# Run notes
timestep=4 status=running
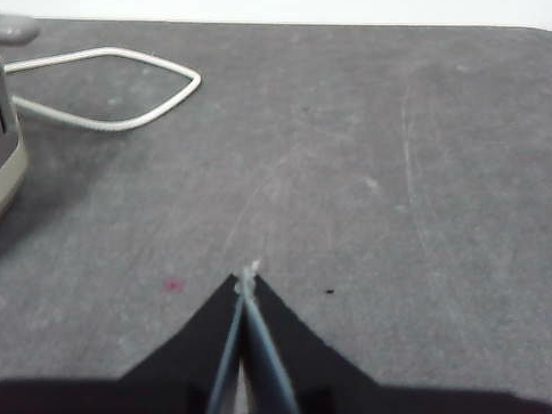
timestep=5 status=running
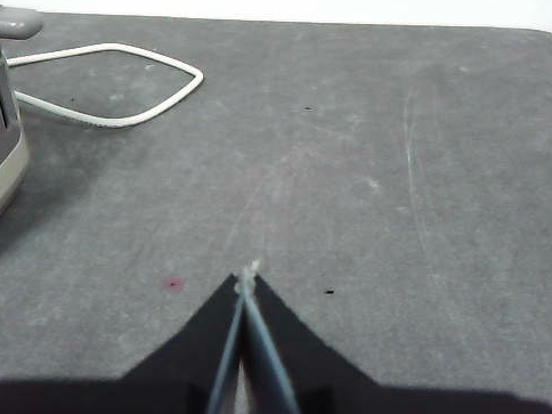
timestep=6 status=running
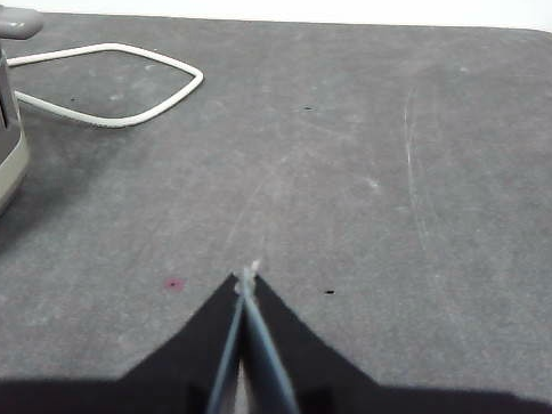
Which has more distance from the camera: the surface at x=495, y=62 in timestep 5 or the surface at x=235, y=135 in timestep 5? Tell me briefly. It's the surface at x=495, y=62 in timestep 5.
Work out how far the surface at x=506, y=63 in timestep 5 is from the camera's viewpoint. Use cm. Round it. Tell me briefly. 60 centimeters.
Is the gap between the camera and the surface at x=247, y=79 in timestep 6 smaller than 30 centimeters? No.
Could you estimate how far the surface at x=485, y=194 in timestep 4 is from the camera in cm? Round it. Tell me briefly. 38 centimeters, roughly.
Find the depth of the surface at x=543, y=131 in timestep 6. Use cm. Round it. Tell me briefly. I'd estimate 47 centimeters.
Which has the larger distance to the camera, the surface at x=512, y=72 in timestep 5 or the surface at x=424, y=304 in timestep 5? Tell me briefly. The surface at x=512, y=72 in timestep 5 is deeper.
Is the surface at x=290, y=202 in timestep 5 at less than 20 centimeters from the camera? No.
